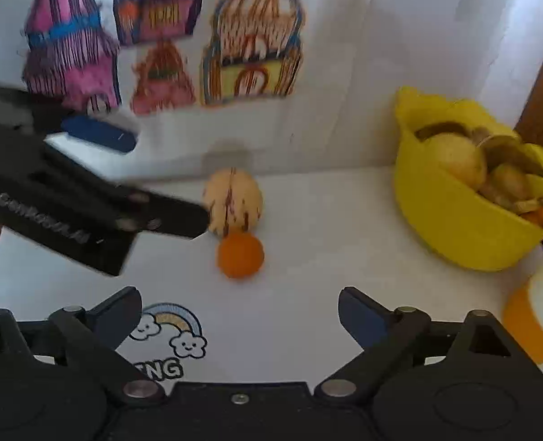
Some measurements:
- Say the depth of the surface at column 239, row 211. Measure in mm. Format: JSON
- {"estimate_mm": 246}
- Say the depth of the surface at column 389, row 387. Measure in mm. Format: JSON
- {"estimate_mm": 57}
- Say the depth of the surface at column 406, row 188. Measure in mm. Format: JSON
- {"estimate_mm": 291}
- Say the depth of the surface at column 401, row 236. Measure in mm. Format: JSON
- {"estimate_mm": 305}
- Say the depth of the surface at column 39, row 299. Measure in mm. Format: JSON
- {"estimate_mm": 196}
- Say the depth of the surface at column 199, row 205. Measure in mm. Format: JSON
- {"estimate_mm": 160}
